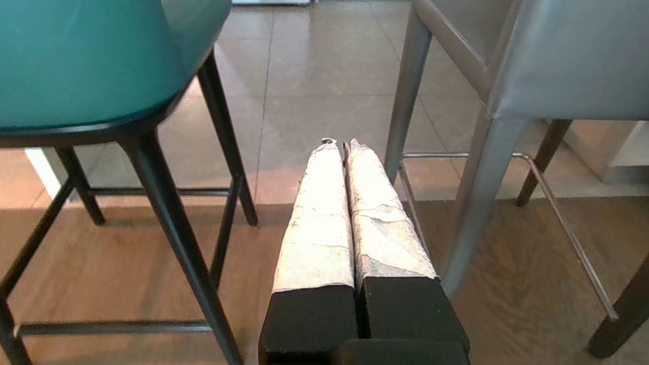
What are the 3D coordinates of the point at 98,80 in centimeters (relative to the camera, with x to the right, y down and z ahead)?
(-20.2, -9.2, 33.3)

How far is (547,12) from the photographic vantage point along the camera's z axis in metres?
0.36

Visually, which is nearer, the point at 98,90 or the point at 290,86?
the point at 98,90

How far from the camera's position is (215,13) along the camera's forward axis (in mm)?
516

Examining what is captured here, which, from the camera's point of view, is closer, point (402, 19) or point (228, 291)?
point (228, 291)

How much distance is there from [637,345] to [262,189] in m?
0.91

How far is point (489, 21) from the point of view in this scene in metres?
0.54

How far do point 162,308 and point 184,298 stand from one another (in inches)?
1.83

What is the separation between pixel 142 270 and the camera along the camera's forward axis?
0.86 m

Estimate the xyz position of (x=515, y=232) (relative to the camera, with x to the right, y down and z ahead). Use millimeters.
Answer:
(483, 126, 1000)

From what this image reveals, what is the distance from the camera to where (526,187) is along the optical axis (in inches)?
40.74

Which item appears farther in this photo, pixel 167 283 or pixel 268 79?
pixel 268 79

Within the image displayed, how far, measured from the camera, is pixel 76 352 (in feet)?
2.39

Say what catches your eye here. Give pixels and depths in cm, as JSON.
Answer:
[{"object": "teal stool", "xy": [38, 34], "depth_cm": 28.4}, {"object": "wood floor", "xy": [103, 265], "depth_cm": 86.5}]

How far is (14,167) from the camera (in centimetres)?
112.7

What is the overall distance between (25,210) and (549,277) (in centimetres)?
132.1

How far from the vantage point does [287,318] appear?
2.86 inches

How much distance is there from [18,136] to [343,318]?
42.7 centimetres
